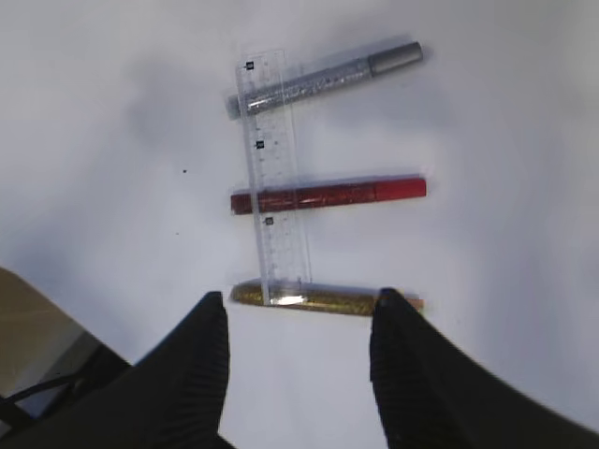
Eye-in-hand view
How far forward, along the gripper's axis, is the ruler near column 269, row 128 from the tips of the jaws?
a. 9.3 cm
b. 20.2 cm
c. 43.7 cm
b.
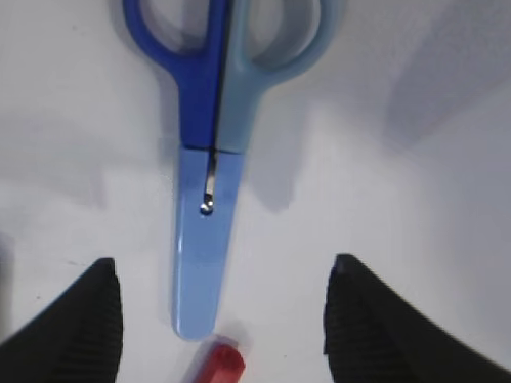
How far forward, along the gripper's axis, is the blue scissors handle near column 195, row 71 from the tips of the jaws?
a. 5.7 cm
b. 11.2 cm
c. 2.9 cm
c.
